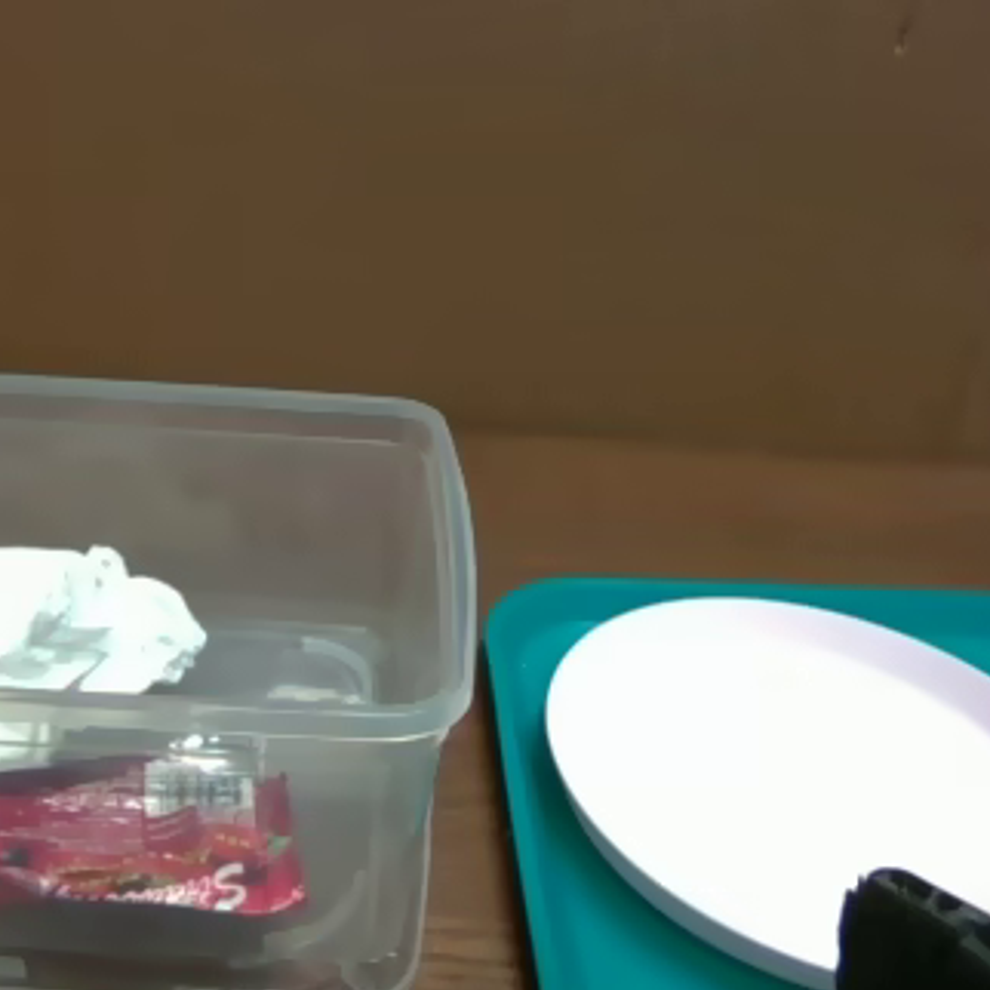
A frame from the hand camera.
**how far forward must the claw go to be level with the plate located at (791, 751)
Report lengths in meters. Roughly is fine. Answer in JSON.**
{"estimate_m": 0.22}

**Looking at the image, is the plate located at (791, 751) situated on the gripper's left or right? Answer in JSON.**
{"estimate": "right"}

